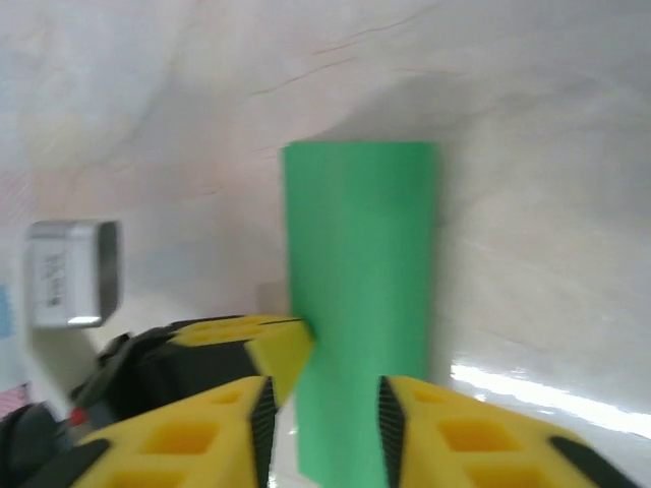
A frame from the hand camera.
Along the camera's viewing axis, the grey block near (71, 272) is 0.15 m out.
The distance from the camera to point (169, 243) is 0.28 m.
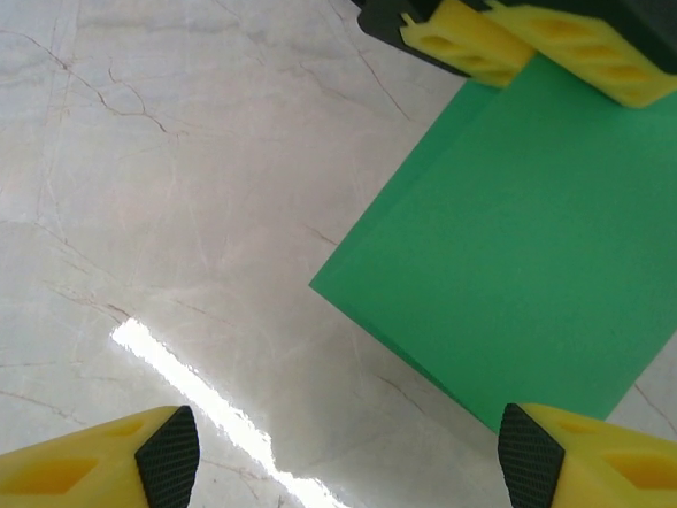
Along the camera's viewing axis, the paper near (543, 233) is 0.11 m out.
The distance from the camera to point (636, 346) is 0.12 m.
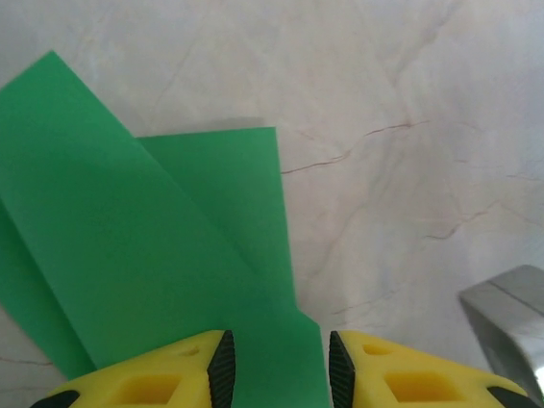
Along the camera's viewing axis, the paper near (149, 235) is 0.08 m out.
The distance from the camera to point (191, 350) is 0.08 m.
